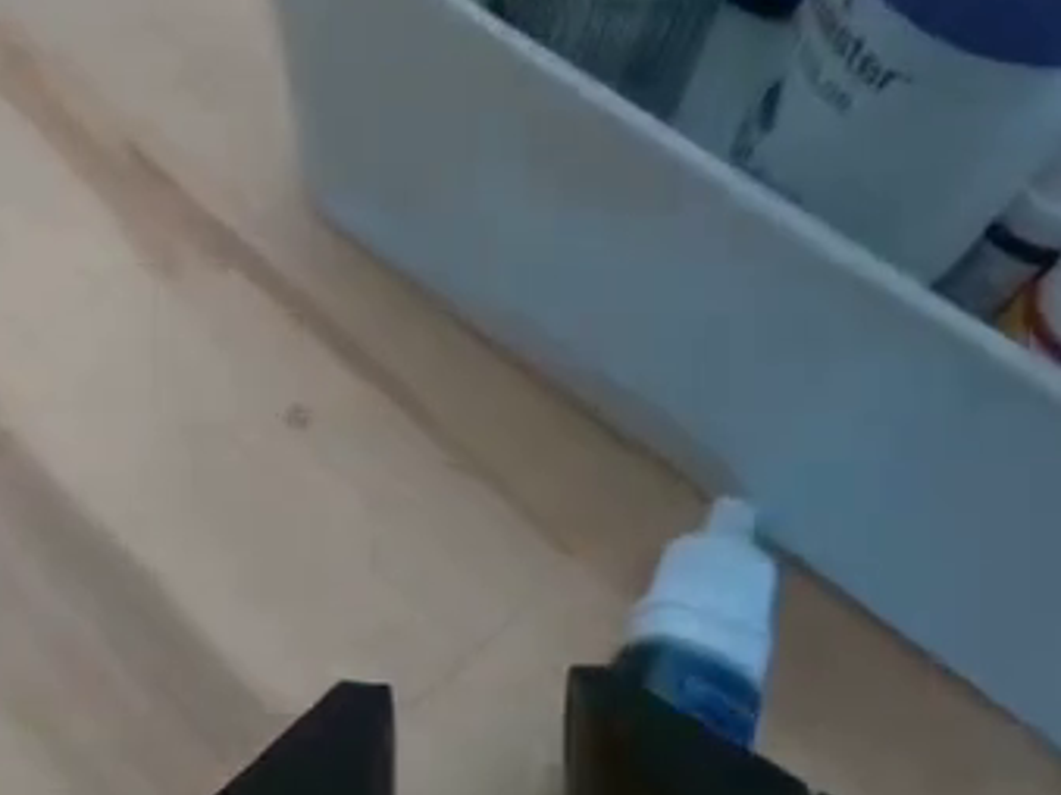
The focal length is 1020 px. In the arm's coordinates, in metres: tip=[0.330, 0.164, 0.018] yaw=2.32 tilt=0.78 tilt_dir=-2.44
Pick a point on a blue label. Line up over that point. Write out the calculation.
Blue label: pixel (718, 693)
Where the gripper would land: (453, 761)
Gap right in the picture ≈ 0.028 m
Gap up in the picture ≈ 0.004 m
Picture right, in the arm's axes = (cos(yaw), sin(yaw)) = (cos(2.32), sin(2.32)) = (-0.681, 0.732)
Picture up, in the arm's axes = (-sin(yaw), cos(yaw)) = (-0.732, -0.681)
Move = gap right × picture right + gap up × picture up = 0.028 × (-0.681, 0.732) + 0.004 × (-0.732, -0.681) = (-0.022, 0.018) m
Target = tip + move = (0.330, 0.164) + (-0.022, 0.018) = (0.308, 0.182) m
Distance to move = √((-0.022)² + 0.018²) = 0.028 m
Lined up to begin with (within 0.02 m)? 0.028 ≥ 0.02, so no
